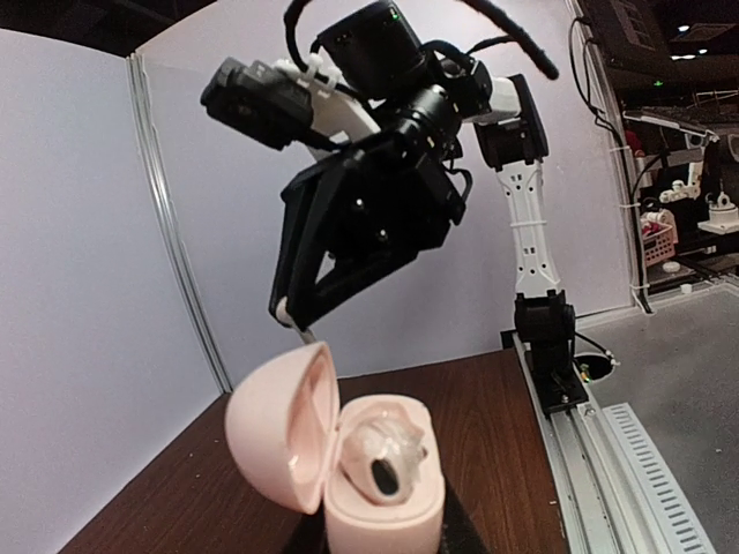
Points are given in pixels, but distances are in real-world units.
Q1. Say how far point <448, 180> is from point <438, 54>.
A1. about 0.134 m

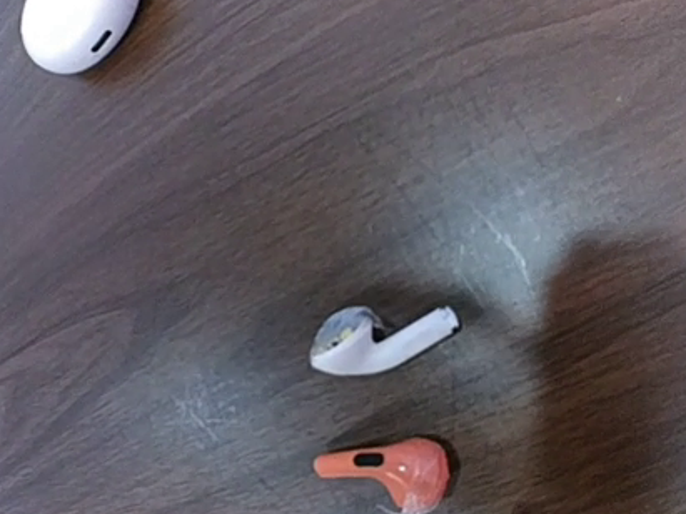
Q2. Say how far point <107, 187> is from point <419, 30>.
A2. about 0.104 m

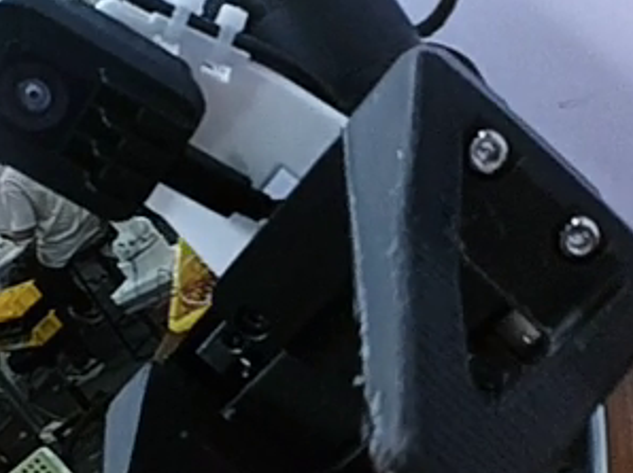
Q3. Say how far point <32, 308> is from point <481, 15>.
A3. about 2.791 m

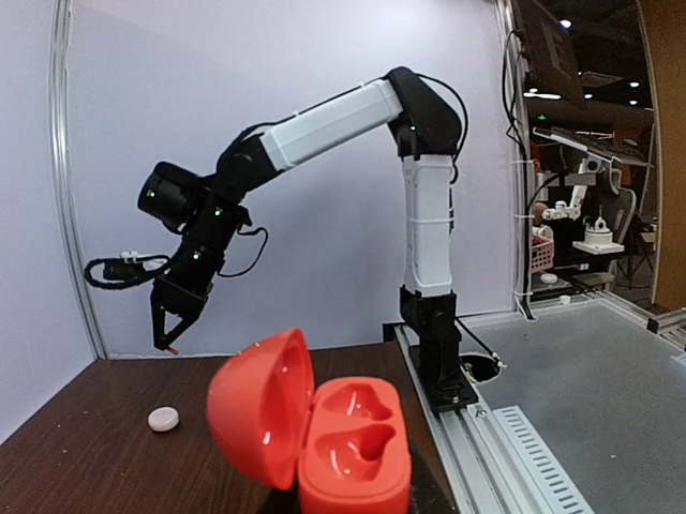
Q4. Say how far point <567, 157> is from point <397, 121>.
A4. about 0.506 m

